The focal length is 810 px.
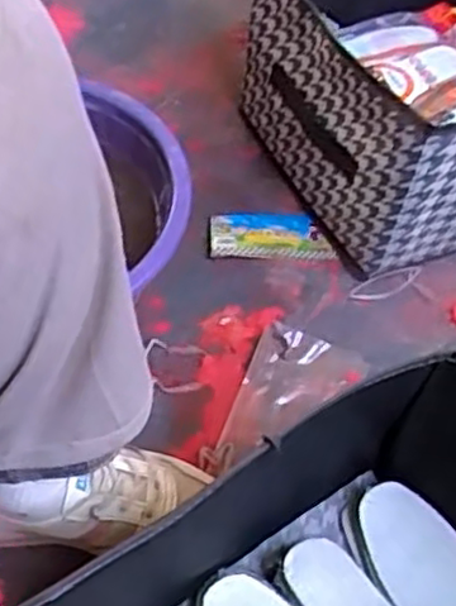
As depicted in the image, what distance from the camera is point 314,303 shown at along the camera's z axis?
2.549ft

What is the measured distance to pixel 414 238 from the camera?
748 millimetres

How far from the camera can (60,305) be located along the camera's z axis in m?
0.34

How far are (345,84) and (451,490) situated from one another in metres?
0.35

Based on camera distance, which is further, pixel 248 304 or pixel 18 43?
pixel 248 304

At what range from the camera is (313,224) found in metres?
0.84

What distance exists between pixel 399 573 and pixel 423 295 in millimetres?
283

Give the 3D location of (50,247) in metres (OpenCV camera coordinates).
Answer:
(-0.064, -0.020, 0.296)

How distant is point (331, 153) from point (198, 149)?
0.537 feet

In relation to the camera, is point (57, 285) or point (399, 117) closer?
point (57, 285)

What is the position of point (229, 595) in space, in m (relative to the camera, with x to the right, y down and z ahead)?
(0.002, 0.210, 0.566)

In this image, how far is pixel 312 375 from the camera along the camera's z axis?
719 millimetres

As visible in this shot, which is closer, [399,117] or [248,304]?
[399,117]

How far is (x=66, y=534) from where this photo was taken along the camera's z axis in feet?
1.90

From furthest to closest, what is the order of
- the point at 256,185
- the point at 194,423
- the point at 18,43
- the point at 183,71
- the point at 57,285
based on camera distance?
the point at 183,71
the point at 256,185
the point at 194,423
the point at 57,285
the point at 18,43

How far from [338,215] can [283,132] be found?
0.11 metres

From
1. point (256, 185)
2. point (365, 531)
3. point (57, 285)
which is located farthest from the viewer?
point (256, 185)

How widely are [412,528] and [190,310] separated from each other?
0.28 meters

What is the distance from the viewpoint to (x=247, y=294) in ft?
2.57

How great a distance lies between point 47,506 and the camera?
55.5cm

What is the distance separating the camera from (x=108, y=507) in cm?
56.9

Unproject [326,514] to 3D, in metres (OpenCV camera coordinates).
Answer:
(0.080, 0.172, 0.647)

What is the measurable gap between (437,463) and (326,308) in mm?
218
